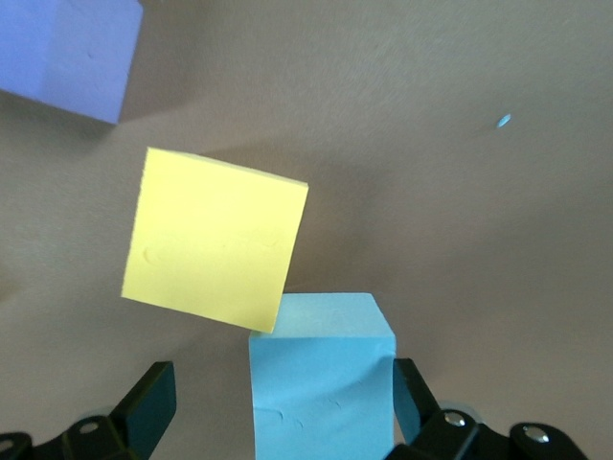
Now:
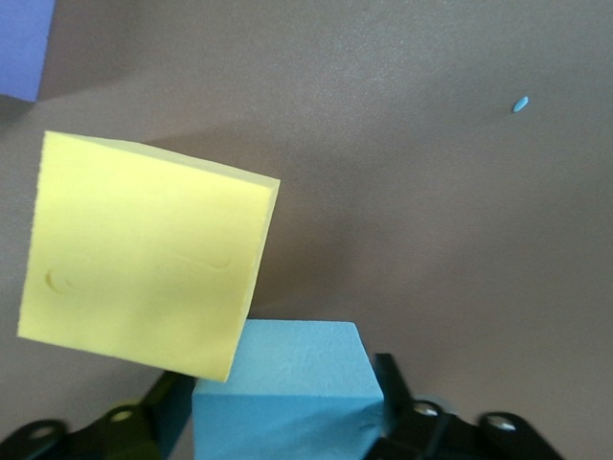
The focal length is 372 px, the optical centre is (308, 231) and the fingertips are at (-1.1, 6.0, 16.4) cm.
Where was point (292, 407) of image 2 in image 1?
[324, 347]
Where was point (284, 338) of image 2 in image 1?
[315, 304]
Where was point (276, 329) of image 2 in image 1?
[307, 298]
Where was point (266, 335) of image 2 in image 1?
[300, 303]
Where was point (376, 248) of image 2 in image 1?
[386, 239]
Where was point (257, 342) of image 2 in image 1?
[293, 307]
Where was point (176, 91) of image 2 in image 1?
[225, 114]
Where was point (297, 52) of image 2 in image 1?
[321, 82]
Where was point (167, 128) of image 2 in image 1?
[217, 143]
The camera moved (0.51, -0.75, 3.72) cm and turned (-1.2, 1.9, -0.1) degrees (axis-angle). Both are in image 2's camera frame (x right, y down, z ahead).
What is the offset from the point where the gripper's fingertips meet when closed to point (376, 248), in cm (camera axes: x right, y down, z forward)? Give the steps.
Same point in image 1: (386, 239)
Lens distortion: small
Without the rotation = (386, 239) rotated by (1.2, -1.9, 0.1) degrees = (373, 231)
Parallax in y = 231 - 248 = -17 px
Pixels from centre = 231 - 231 = 0 px
Depth = (focal length * move down - pixels from centre * move ahead) / parallax = (372 * (-0.75) - 0 * 3.72) / (-17) = (-279 - 0) / (-17) = -279 / (-17) = 16.4 cm
Right of the camera = (x - centre x) * depth / focal length = (376 - 308) * 16.4 / 372 = 3.0 cm
Down from the camera = (y - centre y) * depth / focal length = (248 - 231) * 16.4 / 372 = 0.7 cm
Offset = (right, down, depth) - fingertips = (3.0, 0.7, 16.4) - (-1.1, 6.0, 16.4) = (4.1, -5.3, 0.0) cm
If I closed now, would that point be between the fingertips? no
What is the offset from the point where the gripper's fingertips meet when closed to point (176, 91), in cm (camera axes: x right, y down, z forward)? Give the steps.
Same point in image 1: (225, 114)
Lens distortion: small
Without the rotation = (225, 114) rotated by (1.2, -1.9, 0.1) degrees = (212, 104)
Parallax in x = 212 - 176 = 36 px
Pixels from centre = 212 - 308 = -96 px
Depth = (focal length * move right - pixels from centre * move ahead) / parallax = (372 * 0.51 - (-96) * 3.72) / 36 = (189.72 - (-357.12)) / 36 = 546.84 / 36 = 15.2 cm
Right of the camera = (x - centre x) * depth / focal length = (176 - 308) * 15.2 / 372 = -5.4 cm
Down from the camera = (y - centre y) * depth / focal length = (91 - 231) * 15.2 / 372 = -5.7 cm
Offset = (right, down, depth) - fingertips = (-5.4, -5.7, 15.2) - (-1.1, 6.0, 16.4) = (-4.3, -11.7, -1.2) cm
If I closed now, would that point be between the fingertips? no
